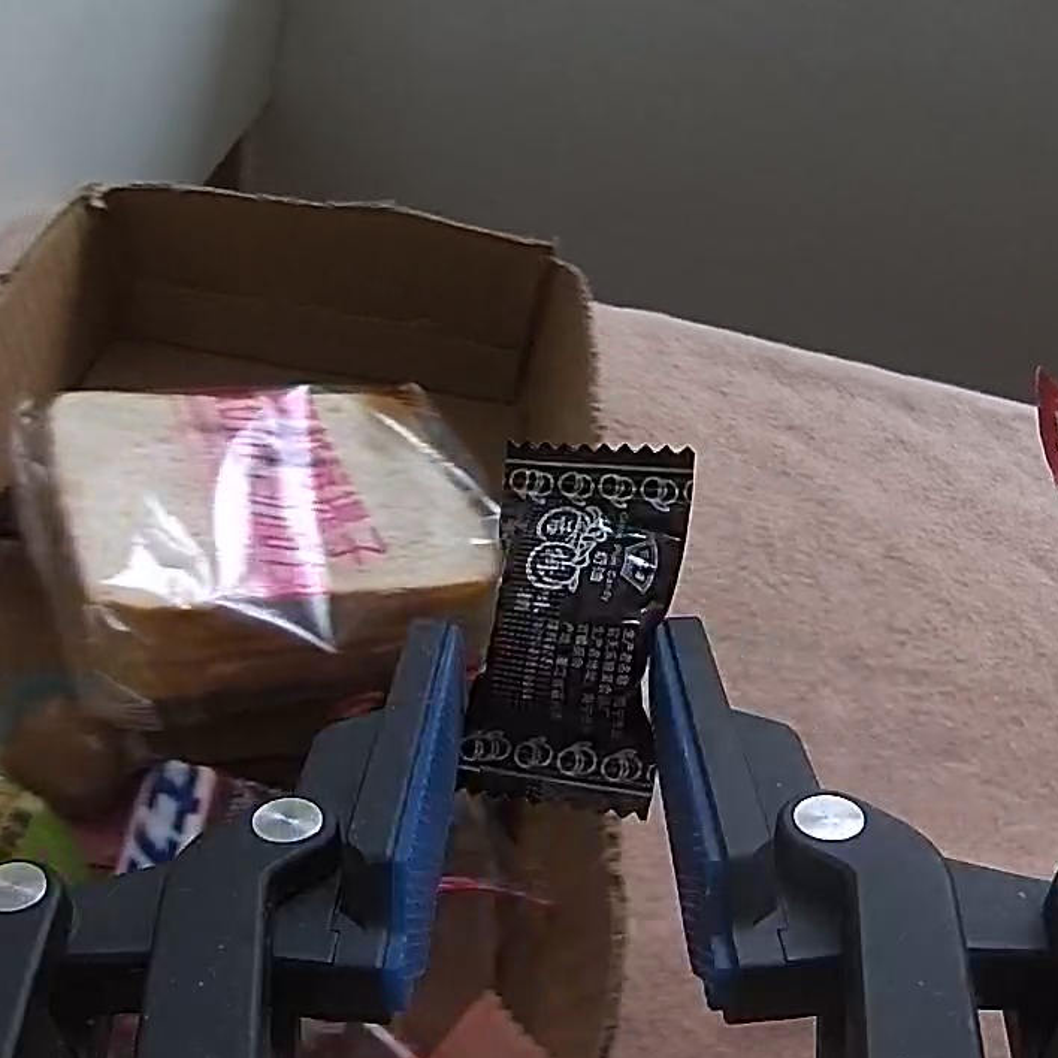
Looking through the camera, the cardboard box at <138, 287> is about 0.290 metres away.
The dark wrapper at <594, 523> sits 0.123 metres from the camera.
For the dark wrapper at <594, 523>, the width is 0.020 metres.
The span of the dark wrapper at <594, 523> along its longest direction is 0.048 metres.
